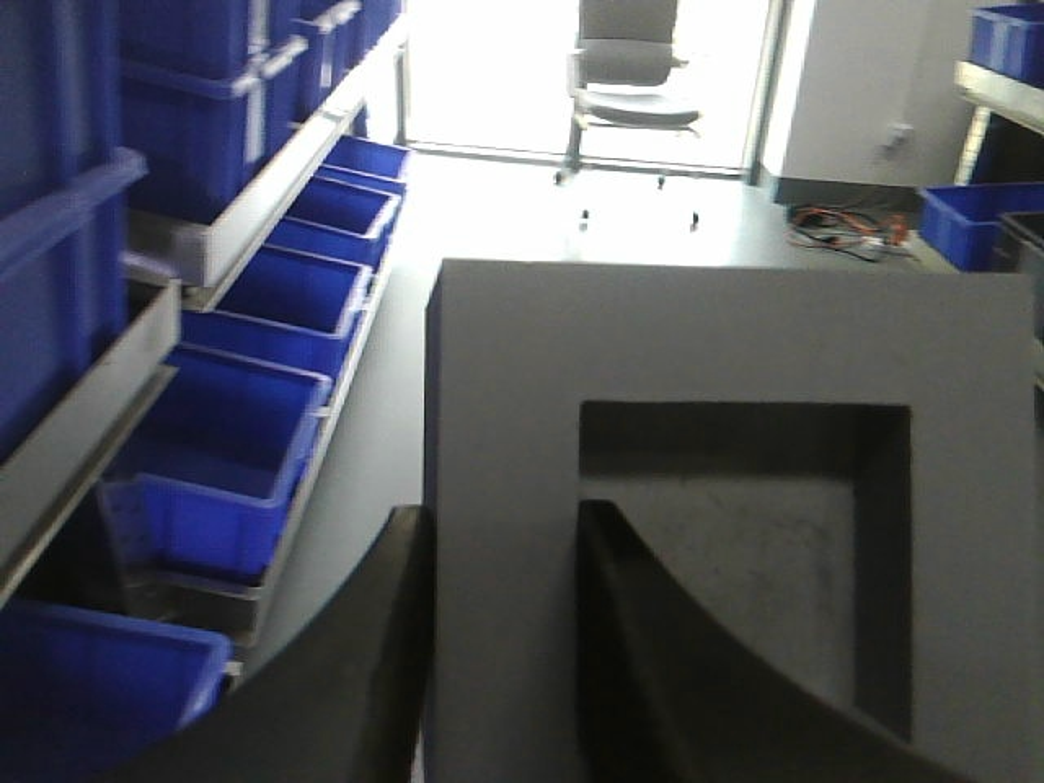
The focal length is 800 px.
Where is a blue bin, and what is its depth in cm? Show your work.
Pixel: (216, 406)
Edge pixels: (168, 569), (245, 359)
Size in pixels = √((245 - 168)² + (569 - 359)²) = 224 px
Physical size ≈ 36.3 cm
Depth = focal length · physical size / size in pixels = 800 · 36.3 / 224 = 129.6 cm
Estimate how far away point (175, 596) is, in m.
1.136
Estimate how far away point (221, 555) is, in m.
1.141
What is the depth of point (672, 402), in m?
0.120
